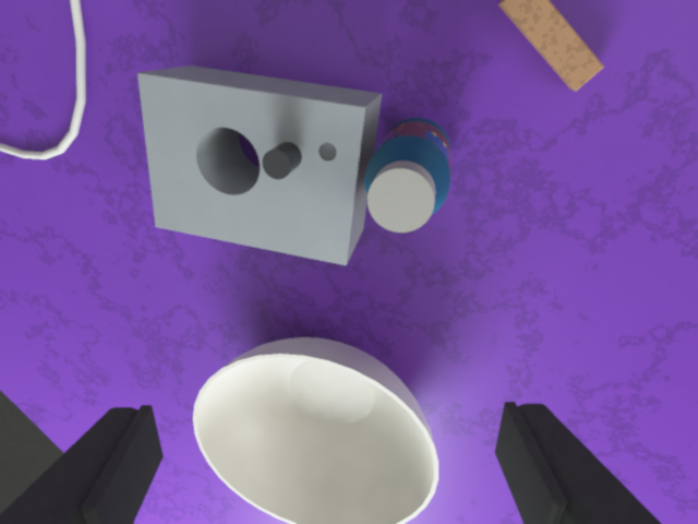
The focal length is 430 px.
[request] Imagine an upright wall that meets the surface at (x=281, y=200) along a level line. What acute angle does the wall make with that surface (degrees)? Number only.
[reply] 90
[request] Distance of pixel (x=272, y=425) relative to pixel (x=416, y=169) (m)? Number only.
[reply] 0.296
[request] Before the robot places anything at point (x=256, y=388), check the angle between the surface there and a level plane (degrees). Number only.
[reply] 44
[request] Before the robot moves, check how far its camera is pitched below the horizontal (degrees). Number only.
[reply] 60
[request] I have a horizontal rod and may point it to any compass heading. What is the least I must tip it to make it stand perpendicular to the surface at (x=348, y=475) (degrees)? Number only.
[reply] 36
